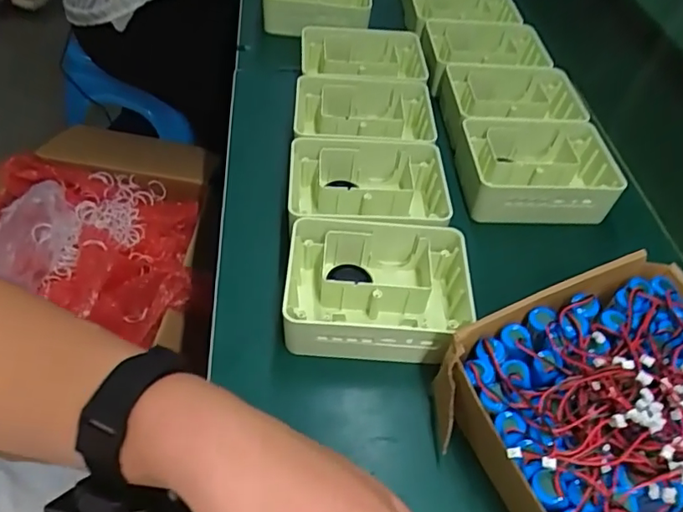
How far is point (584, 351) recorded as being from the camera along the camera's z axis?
35.0 centimetres

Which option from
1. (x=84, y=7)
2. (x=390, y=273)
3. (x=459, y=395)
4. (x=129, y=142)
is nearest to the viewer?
(x=459, y=395)

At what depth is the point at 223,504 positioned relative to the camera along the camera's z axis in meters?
0.256

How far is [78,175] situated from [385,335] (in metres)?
0.867

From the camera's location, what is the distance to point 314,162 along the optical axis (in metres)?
0.520

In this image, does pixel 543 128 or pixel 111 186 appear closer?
pixel 543 128

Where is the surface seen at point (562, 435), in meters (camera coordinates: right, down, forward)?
(0.129, 0.105, 0.318)

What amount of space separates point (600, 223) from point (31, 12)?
2121 mm

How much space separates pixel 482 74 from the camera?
63.0cm

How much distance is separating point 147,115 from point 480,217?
0.921 metres

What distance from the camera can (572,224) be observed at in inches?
21.15

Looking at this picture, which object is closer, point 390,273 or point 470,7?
point 390,273

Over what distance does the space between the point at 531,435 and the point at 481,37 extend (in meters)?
0.537

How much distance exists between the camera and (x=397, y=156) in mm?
528

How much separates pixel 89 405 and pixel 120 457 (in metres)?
0.030

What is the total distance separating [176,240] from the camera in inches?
38.50

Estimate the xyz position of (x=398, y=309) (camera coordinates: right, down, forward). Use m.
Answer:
(0.047, 0.044, 0.449)

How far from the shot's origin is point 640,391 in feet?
1.072

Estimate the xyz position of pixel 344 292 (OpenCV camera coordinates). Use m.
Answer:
(0.002, 0.029, 0.435)

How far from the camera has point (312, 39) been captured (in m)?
0.663

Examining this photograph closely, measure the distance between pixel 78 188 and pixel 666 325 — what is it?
3.189 feet

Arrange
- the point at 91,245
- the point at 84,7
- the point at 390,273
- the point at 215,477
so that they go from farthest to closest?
1. the point at 84,7
2. the point at 91,245
3. the point at 390,273
4. the point at 215,477

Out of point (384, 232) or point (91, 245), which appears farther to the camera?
point (91, 245)
